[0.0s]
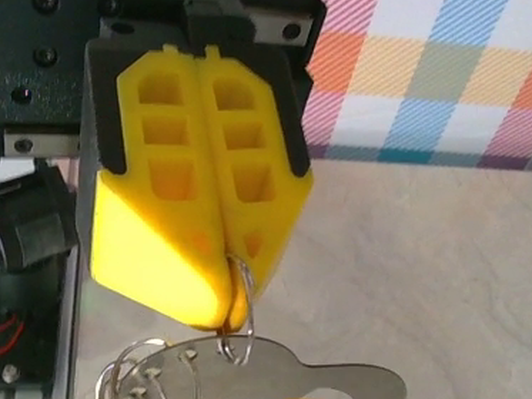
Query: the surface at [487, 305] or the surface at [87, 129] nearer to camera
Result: surface at [87, 129]
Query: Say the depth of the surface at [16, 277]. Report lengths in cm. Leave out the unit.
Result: 45.0
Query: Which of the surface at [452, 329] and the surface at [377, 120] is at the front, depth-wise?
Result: surface at [452, 329]
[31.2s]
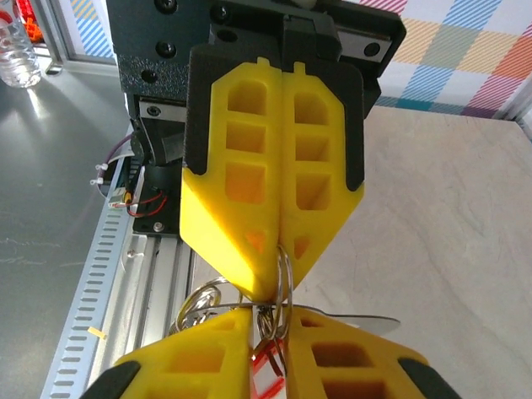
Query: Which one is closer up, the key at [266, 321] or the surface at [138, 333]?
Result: key at [266, 321]
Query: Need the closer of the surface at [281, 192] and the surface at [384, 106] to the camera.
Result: surface at [281, 192]
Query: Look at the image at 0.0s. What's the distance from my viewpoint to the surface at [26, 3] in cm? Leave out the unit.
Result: 13.5
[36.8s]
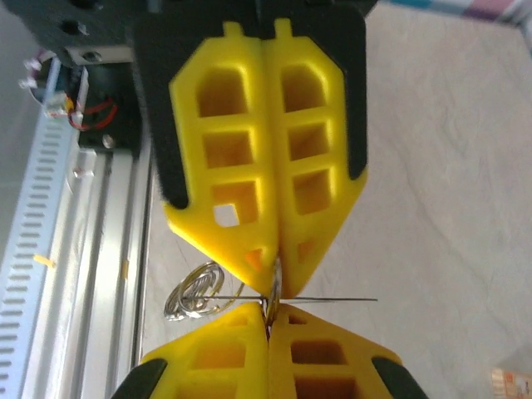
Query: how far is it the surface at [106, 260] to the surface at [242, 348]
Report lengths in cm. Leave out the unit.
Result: 32.1
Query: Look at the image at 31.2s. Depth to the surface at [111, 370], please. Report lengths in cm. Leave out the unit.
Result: 6.1
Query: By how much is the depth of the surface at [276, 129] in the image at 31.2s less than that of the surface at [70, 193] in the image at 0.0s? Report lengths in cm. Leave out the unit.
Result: 35.1
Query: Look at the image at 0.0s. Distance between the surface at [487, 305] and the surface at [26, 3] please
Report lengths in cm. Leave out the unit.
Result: 61.5
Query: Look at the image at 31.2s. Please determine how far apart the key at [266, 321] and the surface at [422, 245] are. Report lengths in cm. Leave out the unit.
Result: 49.6
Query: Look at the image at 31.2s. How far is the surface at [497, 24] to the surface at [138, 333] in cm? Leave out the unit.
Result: 82.6
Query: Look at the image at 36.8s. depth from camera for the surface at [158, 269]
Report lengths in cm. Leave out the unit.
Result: 35.3
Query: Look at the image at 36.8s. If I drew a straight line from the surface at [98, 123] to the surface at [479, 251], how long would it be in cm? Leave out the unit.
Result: 52.9
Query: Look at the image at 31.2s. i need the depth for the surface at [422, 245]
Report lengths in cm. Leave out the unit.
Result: 51.6
